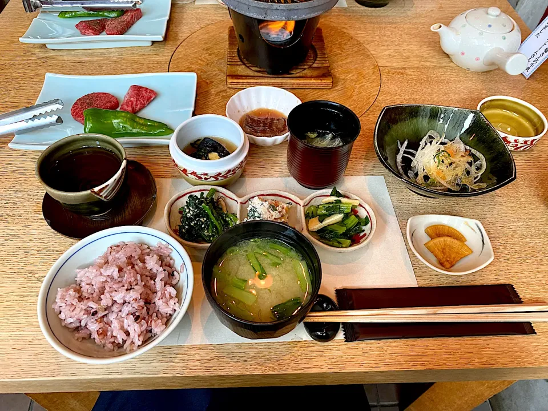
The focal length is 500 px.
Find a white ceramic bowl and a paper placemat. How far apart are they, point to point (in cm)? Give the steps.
White ceramic bowl: at (84, 261), depth ≈ 43.6 cm
Paper placemat: at (333, 265), depth ≈ 47.5 cm
Difference in the image plane ≈ 22.1 cm
Depth difference = 47.5 - 43.6 = 3.9 cm
Straight-line distance = sqrt(difference in the image plane^2 + depth difference^2) = sqrt(22.1^2 + 3.9^2) = 22.4 cm
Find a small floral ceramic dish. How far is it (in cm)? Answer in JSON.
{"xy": [263, 211], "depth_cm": 46.6}
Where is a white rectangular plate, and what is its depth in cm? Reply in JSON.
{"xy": [118, 86], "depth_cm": 61.4}
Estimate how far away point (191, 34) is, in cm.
71.8
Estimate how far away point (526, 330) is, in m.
0.445
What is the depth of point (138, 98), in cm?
59.0
